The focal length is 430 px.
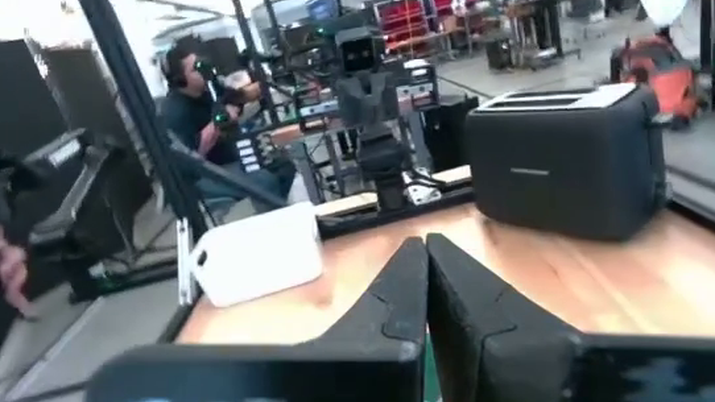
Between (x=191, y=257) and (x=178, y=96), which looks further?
(x=178, y=96)

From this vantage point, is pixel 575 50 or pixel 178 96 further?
pixel 575 50

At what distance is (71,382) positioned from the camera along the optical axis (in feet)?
7.55

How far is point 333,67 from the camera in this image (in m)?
0.56

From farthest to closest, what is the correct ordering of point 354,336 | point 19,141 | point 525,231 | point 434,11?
point 434,11 → point 19,141 → point 525,231 → point 354,336

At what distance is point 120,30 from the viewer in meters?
0.70

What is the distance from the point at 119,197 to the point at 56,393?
172.4cm

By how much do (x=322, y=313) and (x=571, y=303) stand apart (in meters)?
0.31

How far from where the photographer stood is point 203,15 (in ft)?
14.27

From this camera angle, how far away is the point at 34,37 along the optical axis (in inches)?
141.46

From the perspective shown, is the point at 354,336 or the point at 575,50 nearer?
the point at 354,336

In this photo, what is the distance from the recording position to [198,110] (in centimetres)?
239.9

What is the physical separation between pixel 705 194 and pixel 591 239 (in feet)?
7.00

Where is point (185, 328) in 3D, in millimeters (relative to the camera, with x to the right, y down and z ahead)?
(-255, 190, 648)

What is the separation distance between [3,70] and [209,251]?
340.7cm

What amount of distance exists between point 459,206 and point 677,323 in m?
0.41

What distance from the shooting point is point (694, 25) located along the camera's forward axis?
3415 mm

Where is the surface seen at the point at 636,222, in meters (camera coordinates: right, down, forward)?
(0.345, 0.026, 0.512)

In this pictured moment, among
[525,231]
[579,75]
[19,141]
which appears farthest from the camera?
[579,75]

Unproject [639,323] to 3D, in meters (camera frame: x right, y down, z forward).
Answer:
(0.276, 0.120, 0.408)

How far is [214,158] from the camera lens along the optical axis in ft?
8.04

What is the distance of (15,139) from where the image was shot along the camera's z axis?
10.150ft

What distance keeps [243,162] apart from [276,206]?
5.320ft
